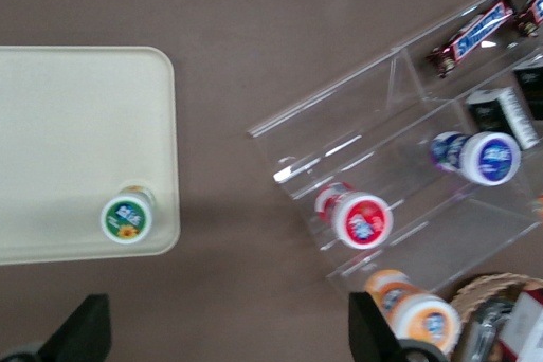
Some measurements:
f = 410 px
Question: What's the left/right, up/down, in/out move that gets the jaws onto the tray seen at (34, 133)?
Options: right 10.6 inches, then down 1.4 inches, then forward 13.8 inches | right 10.6 inches, then up 1.4 inches, then forward 13.8 inches | left 10.6 inches, then down 1.4 inches, then forward 13.8 inches | left 10.6 inches, then up 1.4 inches, then forward 13.8 inches
Answer: left 10.6 inches, then up 1.4 inches, then forward 13.8 inches

